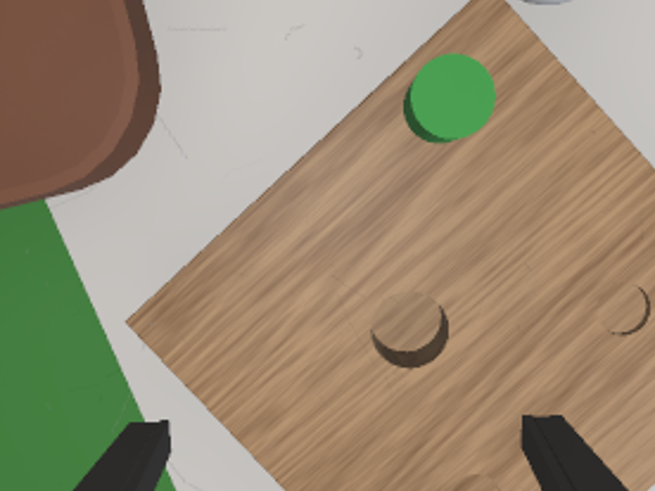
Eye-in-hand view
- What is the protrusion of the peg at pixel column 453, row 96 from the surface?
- about 28 millimeters
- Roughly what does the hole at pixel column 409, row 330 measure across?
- about 24 millimeters
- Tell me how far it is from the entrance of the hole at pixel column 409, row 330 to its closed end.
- about 19 millimeters
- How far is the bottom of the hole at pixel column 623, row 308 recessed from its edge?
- about 3 millimeters
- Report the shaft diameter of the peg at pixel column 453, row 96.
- about 21 millimeters
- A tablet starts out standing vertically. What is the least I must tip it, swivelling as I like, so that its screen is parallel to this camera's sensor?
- about 83 degrees
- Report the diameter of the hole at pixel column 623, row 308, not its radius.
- about 16 millimeters
